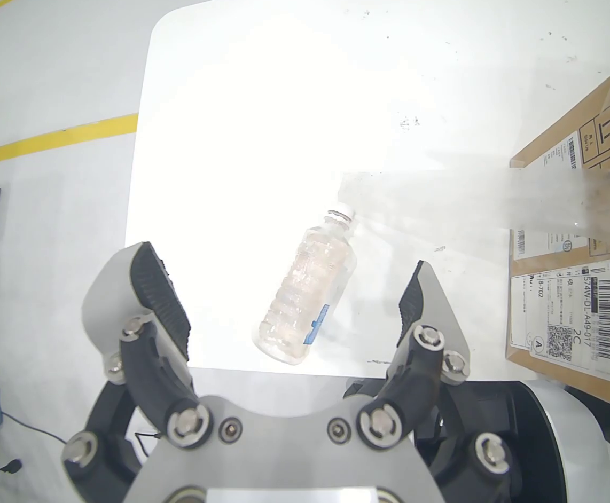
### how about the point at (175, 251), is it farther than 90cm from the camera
no

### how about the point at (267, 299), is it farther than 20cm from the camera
yes

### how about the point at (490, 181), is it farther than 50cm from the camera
no

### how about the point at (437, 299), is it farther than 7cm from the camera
yes

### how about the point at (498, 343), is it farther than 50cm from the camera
no

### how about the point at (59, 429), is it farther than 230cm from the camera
no

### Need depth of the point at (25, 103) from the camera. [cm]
The point at (25, 103) sits about 120.8cm away.

